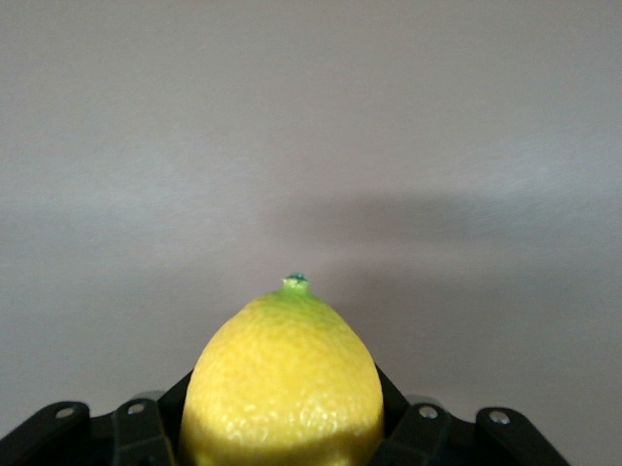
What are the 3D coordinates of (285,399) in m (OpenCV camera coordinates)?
(-0.007, 0.040, 0.094)

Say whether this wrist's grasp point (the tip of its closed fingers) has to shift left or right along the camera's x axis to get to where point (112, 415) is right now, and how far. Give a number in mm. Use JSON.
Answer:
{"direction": "left", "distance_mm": 50}

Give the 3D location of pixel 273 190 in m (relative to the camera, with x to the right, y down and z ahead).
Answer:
(-0.026, -0.029, 0.239)

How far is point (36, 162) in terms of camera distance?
23.6cm

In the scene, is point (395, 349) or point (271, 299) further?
point (395, 349)

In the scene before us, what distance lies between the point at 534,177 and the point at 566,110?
0.152 feet

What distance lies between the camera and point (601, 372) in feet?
0.81

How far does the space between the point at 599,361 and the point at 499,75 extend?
199 millimetres

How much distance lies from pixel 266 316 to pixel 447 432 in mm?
59

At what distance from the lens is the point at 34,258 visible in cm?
24.1

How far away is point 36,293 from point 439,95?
0.945 ft

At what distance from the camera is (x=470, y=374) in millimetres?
248

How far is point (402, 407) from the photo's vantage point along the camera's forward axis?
0.11 meters

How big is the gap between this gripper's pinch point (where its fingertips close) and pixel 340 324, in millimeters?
61

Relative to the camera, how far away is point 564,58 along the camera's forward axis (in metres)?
0.23

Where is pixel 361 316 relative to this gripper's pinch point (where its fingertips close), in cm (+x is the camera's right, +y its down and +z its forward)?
(4.1, -1.0, 8.1)

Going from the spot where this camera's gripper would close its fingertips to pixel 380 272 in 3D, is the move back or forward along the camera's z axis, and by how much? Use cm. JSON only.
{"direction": "forward", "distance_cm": 7.9}

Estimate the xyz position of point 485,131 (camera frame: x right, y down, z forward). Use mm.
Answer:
(108, -67, 237)

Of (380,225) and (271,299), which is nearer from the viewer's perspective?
(271,299)

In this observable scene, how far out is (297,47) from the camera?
23.2 cm

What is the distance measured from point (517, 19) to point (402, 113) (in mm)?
91

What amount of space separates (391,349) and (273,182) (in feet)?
0.43

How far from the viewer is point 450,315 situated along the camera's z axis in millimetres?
245

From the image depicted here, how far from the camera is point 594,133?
237 mm
